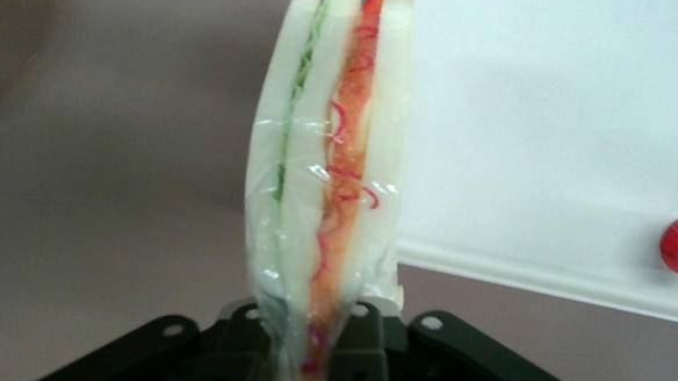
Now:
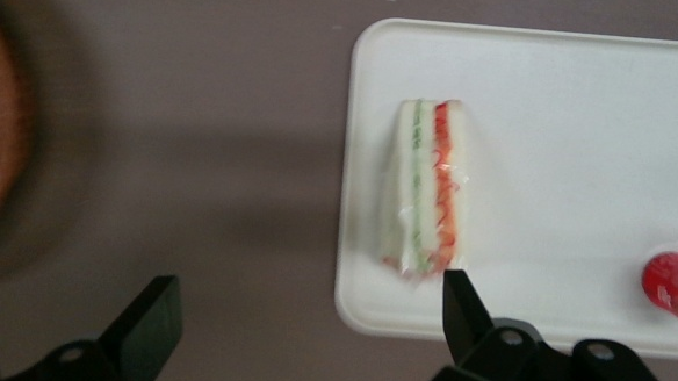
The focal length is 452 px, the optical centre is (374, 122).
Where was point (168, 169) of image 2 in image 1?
[142, 29]
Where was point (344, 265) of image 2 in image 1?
hidden
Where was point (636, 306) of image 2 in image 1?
[647, 265]
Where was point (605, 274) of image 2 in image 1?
[624, 228]
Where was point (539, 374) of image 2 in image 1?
on the gripper
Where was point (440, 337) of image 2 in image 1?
[431, 267]
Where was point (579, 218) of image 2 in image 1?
[612, 164]
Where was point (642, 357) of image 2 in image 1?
[638, 316]
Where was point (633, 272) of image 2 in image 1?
[654, 230]
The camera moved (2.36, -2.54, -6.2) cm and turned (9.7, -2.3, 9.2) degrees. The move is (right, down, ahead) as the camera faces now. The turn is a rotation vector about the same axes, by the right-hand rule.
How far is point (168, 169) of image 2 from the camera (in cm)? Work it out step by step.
In image 1: (142, 29)
Lens distortion: small
Corrected for the turn = (142, 29) rotated by (-9.7, 2.3, -9.2) degrees = (162, 143)
Shift in y = 143 − 169 = -26 px
Pixels from centre = 143 − 122 = 21 px
Depth = (focal length × move down − pixels from centre × move ahead) / shift = (452 × (-2.54) − 21 × (-6.2)) / (-26) = (-1148.08 − (-130.2)) / (-26) = -1017.88 / (-26) = 39.1 cm
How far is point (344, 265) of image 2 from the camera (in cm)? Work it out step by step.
In image 1: hidden, so can't triangulate
Depth by eye ≈ 38.6 cm
